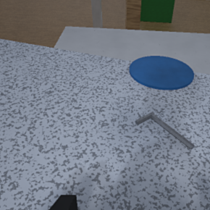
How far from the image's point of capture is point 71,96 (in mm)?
277

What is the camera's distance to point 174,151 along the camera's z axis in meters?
0.195

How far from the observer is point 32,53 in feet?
1.244

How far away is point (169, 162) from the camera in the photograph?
0.184m

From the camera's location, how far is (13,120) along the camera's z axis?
0.244 meters

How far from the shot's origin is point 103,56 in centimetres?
37.2

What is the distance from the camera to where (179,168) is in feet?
0.583

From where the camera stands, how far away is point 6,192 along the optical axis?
0.174 meters

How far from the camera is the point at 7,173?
0.189 meters
